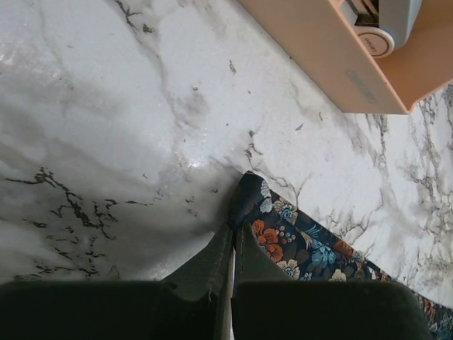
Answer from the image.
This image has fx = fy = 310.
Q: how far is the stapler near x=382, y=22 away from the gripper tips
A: ~133 millimetres
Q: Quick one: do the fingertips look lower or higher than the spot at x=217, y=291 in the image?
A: higher
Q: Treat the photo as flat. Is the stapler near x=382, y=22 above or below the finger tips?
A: above
